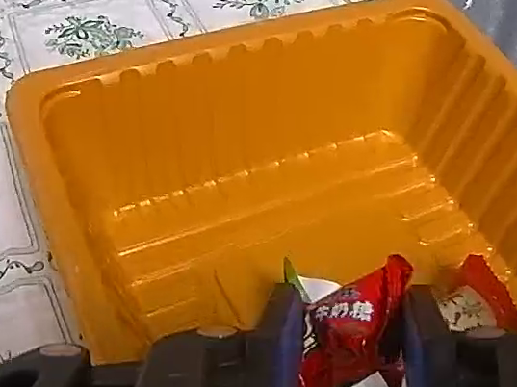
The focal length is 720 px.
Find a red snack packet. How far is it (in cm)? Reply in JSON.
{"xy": [349, 322], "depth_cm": 14.7}
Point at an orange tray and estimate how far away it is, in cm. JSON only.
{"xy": [333, 140], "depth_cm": 35.4}
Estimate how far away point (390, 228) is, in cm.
32.6
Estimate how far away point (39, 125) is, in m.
0.244
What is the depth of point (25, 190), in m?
0.296
